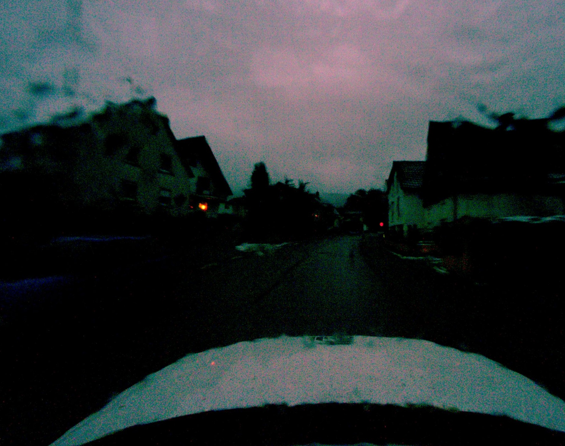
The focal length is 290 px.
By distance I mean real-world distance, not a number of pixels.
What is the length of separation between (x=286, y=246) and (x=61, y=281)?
20.1 metres

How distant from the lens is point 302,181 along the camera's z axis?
46371 mm

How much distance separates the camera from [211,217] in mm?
41899

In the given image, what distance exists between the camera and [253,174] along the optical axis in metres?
39.7

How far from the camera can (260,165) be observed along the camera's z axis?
37.6 metres

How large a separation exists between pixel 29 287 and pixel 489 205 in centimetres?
1944

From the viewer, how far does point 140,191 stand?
22258 mm

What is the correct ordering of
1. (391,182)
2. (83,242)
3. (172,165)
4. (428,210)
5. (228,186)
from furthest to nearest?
(228,186), (391,182), (172,165), (428,210), (83,242)

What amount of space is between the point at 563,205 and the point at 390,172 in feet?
63.8

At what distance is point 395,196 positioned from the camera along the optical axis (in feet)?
102

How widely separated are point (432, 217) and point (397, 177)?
1037 cm

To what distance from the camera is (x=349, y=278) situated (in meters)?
8.34

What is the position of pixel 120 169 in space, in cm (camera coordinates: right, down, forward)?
(-1027, -341, 2102)

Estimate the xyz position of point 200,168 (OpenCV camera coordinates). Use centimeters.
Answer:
(-1027, -703, 4041)

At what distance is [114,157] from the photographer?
20639mm

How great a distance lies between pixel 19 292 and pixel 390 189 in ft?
111

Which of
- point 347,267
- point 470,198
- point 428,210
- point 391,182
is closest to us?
point 347,267

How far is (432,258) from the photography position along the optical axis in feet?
40.1

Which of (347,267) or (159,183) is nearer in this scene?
(347,267)

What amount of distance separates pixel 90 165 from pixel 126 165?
7.34 ft

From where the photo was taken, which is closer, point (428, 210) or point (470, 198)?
point (470, 198)

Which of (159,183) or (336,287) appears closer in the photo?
(336,287)

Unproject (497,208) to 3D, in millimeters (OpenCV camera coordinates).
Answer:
(12713, -825, 15734)
